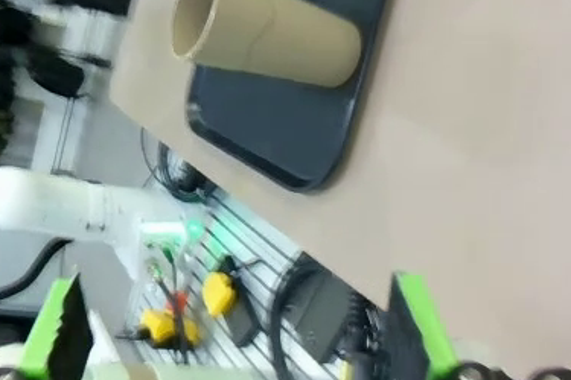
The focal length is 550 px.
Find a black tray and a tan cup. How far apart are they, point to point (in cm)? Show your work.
Black tray: pixel (287, 128), depth ~ 57.2 cm
Tan cup: pixel (236, 22), depth ~ 41.7 cm
Offset across the image ~ 9.7 cm
Depth offset = 57.2 - 41.7 = 15.5 cm
Distance = sqrt(offset across the image**2 + depth offset**2) = sqrt(9.7**2 + 15.5**2) = 18.3 cm
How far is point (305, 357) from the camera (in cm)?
69.1
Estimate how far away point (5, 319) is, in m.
4.91
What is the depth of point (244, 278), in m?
0.84
